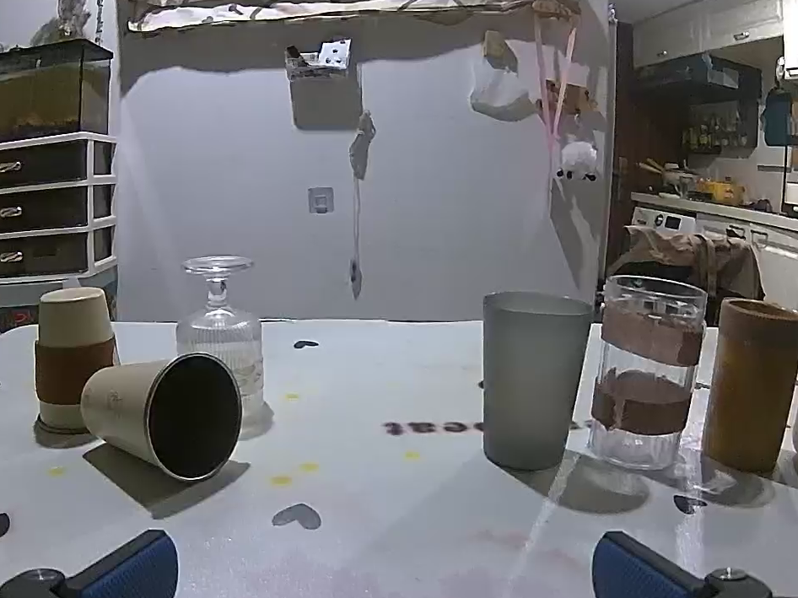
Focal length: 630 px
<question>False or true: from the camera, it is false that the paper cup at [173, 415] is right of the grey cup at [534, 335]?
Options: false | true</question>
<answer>true</answer>
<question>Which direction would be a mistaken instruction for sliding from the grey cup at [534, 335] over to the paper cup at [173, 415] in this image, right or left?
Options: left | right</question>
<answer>right</answer>
